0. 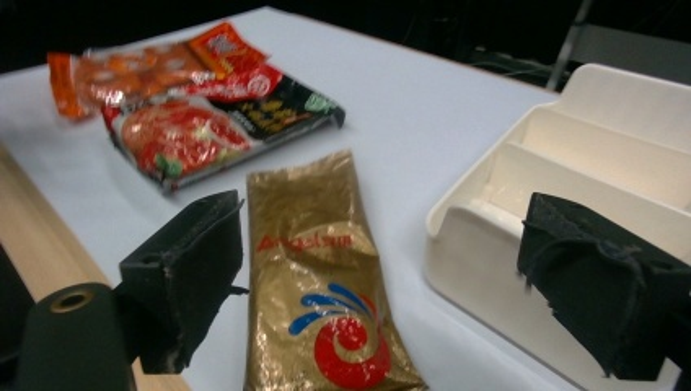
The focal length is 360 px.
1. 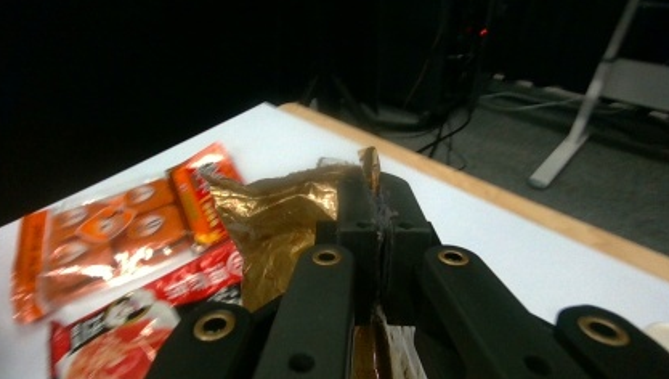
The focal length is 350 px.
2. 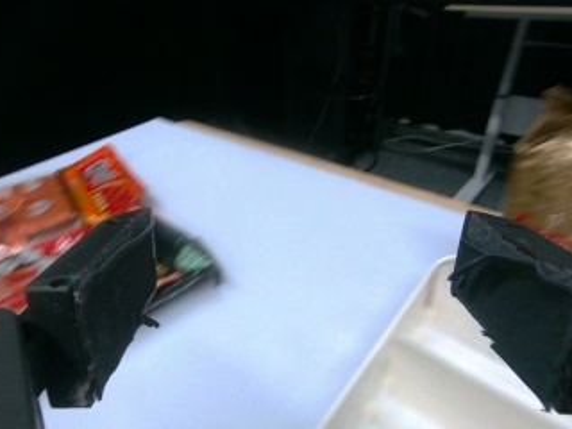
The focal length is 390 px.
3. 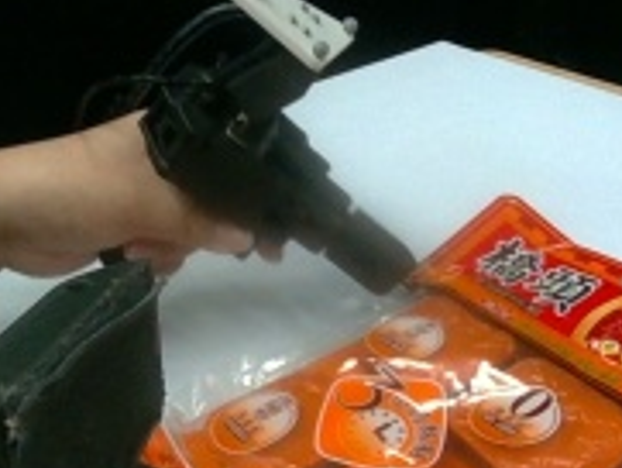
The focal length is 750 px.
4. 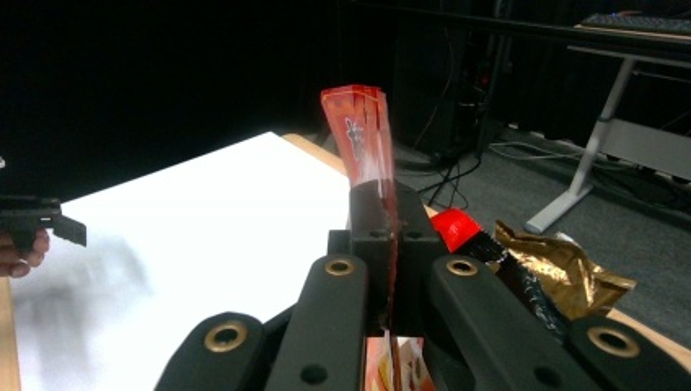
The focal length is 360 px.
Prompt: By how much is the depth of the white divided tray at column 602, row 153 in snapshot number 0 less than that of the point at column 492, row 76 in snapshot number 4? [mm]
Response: 1211

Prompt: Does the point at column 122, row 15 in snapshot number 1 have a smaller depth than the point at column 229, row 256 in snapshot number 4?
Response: no

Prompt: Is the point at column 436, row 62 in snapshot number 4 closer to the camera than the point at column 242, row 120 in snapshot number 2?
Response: yes

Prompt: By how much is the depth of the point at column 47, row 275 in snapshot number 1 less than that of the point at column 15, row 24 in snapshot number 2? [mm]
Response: 669

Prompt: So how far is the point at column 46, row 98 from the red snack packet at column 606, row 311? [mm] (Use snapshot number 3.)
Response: 1128

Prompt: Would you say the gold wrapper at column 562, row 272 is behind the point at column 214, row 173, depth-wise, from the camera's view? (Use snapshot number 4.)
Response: no

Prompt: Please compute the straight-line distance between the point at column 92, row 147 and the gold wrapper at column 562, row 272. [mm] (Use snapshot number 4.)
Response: 1367

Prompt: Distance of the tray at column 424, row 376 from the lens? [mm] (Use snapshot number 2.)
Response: 234

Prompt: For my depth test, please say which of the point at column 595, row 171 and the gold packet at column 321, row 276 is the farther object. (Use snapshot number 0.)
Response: point at column 595, row 171

